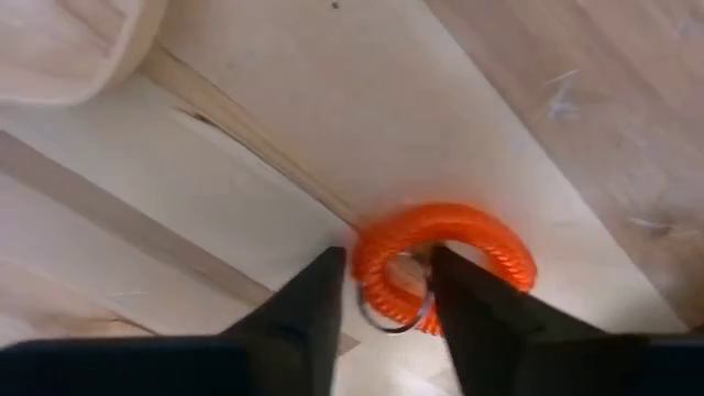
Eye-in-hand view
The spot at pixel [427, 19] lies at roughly 2.7 in from the camera.
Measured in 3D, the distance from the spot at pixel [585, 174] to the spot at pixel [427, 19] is 2.2 in.
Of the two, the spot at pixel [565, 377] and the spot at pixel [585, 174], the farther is the spot at pixel [585, 174].
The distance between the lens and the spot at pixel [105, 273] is 3.8 in.
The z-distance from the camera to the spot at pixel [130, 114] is 2.9 in.
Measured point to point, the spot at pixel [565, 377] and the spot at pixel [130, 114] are 3.6 in apart.
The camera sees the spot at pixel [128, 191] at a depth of 3.3 in.
